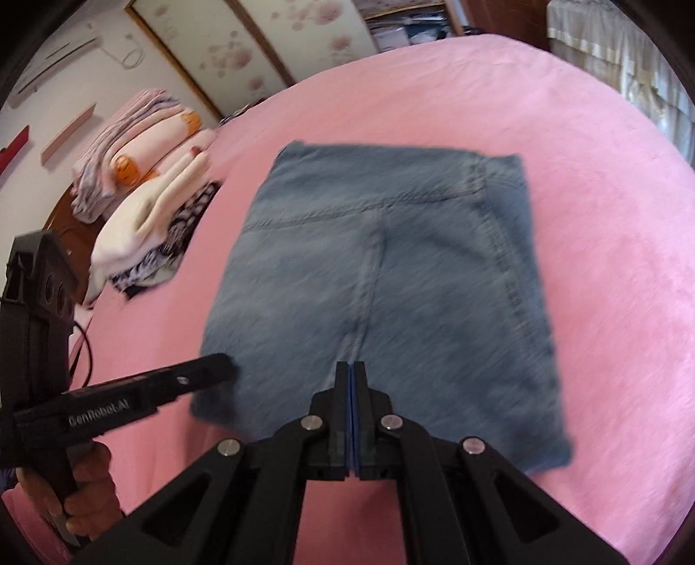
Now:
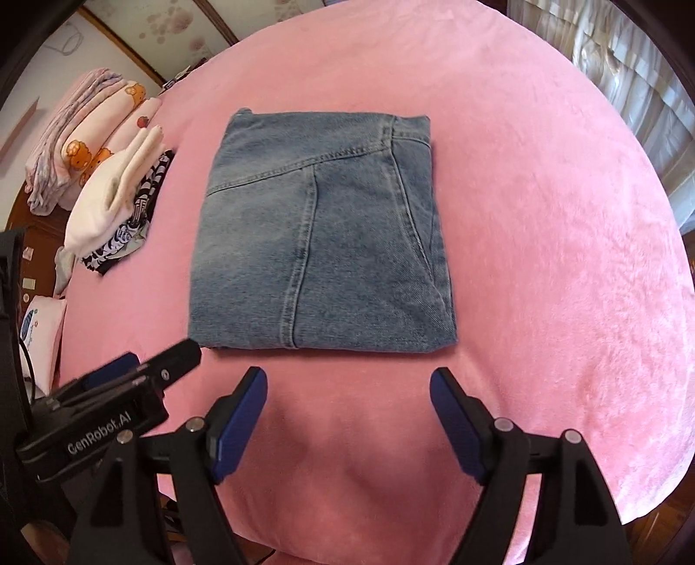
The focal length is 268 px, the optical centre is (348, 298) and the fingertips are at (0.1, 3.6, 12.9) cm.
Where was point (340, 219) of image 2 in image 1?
[414, 284]
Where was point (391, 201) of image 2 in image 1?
[486, 265]
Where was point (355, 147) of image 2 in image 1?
[434, 188]
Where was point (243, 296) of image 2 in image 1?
[264, 374]
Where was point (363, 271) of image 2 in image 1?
[442, 363]
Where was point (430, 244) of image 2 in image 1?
[538, 328]
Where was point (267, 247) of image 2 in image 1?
[307, 311]
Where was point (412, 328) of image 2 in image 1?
[510, 449]
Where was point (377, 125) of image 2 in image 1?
[459, 163]
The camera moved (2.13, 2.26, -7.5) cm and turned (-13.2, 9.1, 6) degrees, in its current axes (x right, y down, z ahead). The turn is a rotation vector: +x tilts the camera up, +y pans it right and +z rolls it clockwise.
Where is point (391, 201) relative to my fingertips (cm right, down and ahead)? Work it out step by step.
In image 1: (486, 265)
Lens distortion: too large to triangulate
Estimated depth: about 24.0 cm
Right of the camera: about 4.0 cm
Down from the camera: about -9.2 cm
Offset = (right, down, depth) - fingertips = (4.0, -9.2, 24.0) - (0.1, 3.6, 12.9) = (3.9, -12.8, 11.1) cm
Between the fingers? no
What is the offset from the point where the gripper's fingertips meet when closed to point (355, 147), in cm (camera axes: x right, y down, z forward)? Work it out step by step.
In image 1: (434, 188)
Lens distortion: too large to triangulate
Estimated depth: about 25.8 cm
Right of the camera: about 0.7 cm
Down from the camera: about -16.5 cm
Offset = (right, down, depth) - fingertips = (0.7, -16.5, 25.8) - (0.1, 3.6, 12.9) = (0.6, -20.1, 12.9) cm
Between the fingers? no
